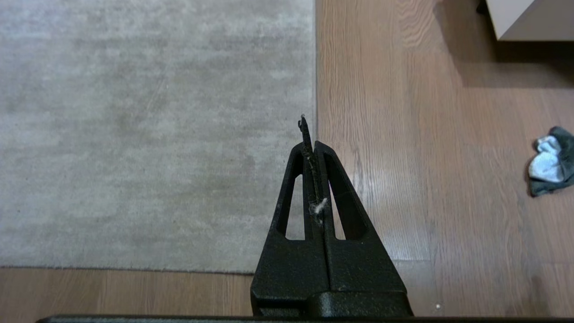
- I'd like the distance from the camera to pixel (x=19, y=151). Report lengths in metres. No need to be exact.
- 0.77 m
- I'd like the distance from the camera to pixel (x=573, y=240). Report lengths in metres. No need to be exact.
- 0.68 m
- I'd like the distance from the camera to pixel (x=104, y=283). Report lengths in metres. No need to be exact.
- 0.69 m
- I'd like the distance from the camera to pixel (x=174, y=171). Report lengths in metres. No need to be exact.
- 0.75 m
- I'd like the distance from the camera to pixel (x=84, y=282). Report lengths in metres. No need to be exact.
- 0.69 m
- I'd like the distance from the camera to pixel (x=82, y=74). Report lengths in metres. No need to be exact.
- 0.85 m
